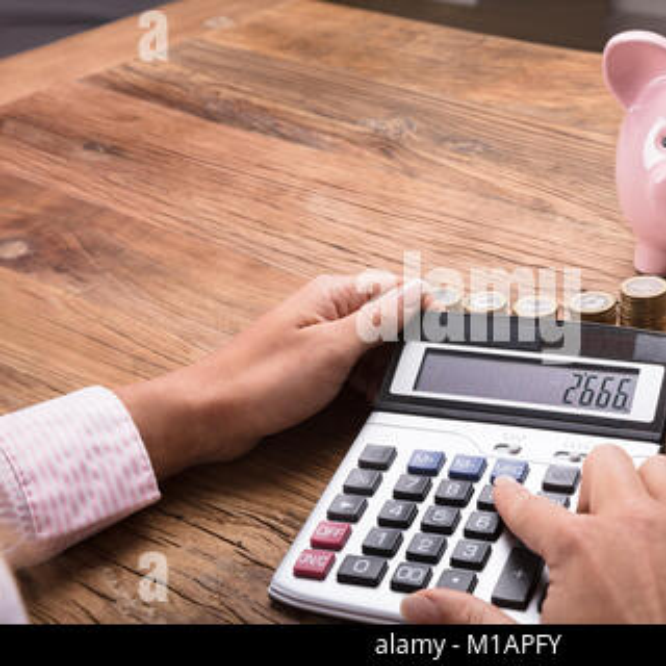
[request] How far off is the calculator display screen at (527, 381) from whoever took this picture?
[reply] The calculator display screen at (527, 381) sits about 0.706 meters away.
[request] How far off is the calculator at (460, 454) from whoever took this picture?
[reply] The calculator at (460, 454) sits about 0.682 meters away.
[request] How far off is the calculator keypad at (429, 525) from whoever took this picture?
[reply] The calculator keypad at (429, 525) sits about 0.651 meters away.
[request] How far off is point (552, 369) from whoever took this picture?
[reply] Point (552, 369) sits about 0.707 meters away.
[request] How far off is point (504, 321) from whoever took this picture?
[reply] Point (504, 321) sits about 0.724 meters away.
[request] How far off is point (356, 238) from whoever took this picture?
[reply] Point (356, 238) sits about 0.887 meters away.
